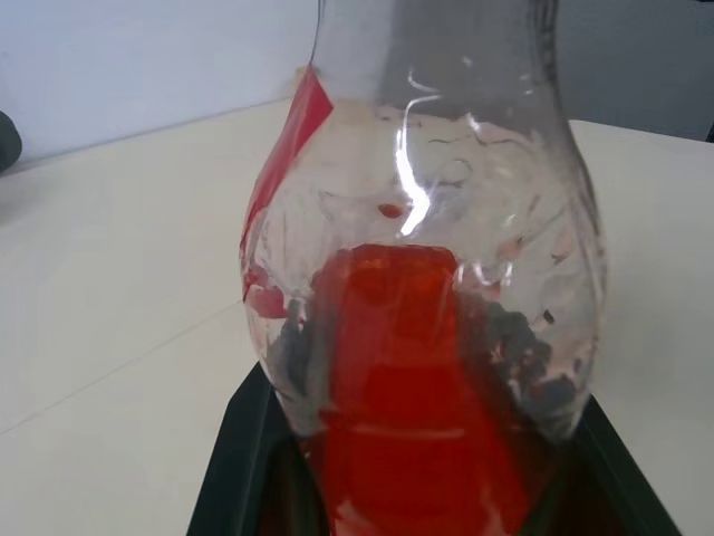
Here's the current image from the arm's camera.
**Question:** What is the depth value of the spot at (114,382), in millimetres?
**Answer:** 227 millimetres.

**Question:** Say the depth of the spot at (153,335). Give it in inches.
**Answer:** 10.1 inches.

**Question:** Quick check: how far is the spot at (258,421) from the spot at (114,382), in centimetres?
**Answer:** 19.9 centimetres.

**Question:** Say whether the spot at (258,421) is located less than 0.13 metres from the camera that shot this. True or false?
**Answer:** True.

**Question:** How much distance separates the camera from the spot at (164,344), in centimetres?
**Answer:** 25.0 centimetres.

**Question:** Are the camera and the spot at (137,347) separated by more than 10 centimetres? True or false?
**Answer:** True.

